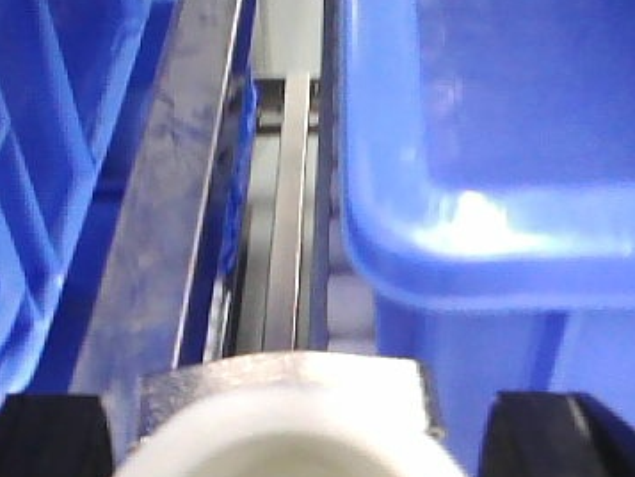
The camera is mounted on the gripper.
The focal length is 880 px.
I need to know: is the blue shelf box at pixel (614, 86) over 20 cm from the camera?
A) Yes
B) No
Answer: A) Yes
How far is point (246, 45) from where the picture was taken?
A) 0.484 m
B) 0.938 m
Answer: A) 0.484 m
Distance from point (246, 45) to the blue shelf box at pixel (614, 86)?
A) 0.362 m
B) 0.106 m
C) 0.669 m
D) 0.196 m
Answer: D) 0.196 m
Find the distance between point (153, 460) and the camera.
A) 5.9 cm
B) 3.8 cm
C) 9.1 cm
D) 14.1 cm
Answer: C) 9.1 cm
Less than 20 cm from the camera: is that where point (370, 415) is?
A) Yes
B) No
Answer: A) Yes
